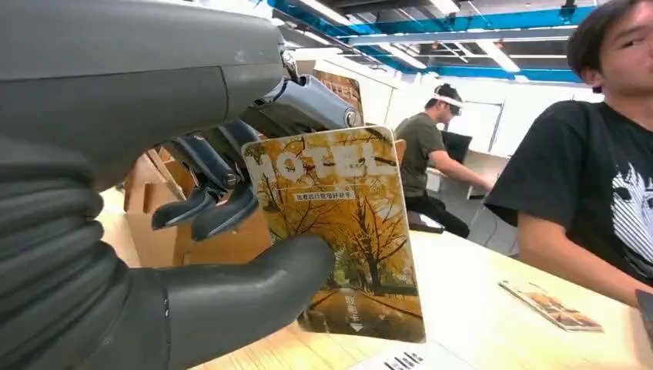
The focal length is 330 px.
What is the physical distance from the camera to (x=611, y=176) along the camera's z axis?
1.765ft

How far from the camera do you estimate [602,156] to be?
54.8 centimetres

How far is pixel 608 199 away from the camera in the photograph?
1.762 ft

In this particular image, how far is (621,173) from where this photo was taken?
0.534 m

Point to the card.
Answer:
(339,232)

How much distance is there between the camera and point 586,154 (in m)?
0.564
